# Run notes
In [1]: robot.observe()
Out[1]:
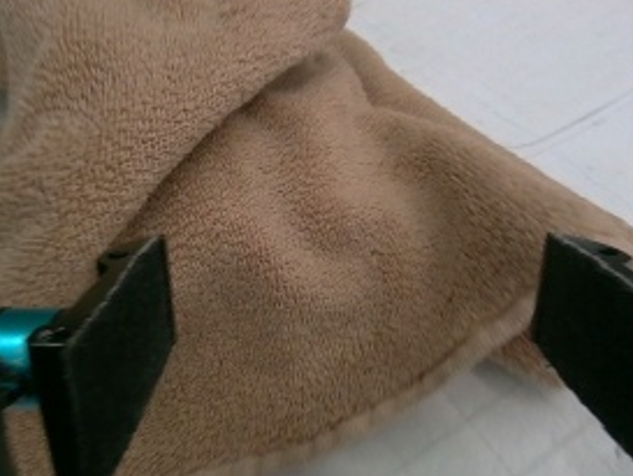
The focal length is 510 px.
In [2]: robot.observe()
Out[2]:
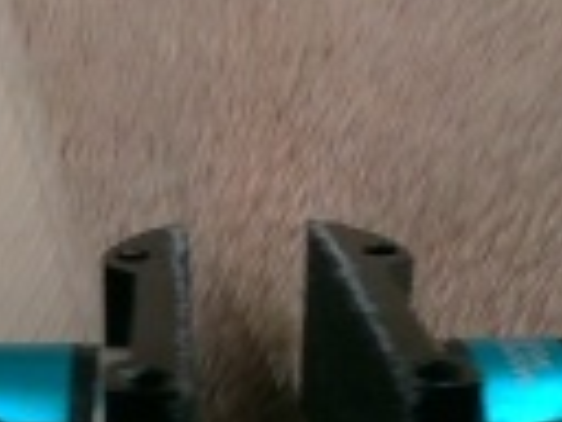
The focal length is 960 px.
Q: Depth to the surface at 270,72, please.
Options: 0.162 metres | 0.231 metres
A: 0.162 metres
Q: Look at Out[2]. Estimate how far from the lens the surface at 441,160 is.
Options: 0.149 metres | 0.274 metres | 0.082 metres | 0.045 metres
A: 0.149 metres
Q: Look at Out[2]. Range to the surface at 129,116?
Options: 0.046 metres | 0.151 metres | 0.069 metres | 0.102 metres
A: 0.151 metres
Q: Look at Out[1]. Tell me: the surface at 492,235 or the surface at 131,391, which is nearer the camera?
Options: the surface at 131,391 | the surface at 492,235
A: the surface at 131,391
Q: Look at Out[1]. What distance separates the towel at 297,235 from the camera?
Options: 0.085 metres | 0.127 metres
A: 0.127 metres
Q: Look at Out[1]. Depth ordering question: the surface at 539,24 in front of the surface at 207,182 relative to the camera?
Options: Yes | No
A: No
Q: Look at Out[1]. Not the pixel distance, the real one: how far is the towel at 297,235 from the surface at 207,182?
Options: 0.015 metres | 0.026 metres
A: 0.026 metres
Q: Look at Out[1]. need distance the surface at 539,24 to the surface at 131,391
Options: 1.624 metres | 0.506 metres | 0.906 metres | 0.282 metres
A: 0.282 metres
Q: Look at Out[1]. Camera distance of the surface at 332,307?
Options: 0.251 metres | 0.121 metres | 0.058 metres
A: 0.121 metres
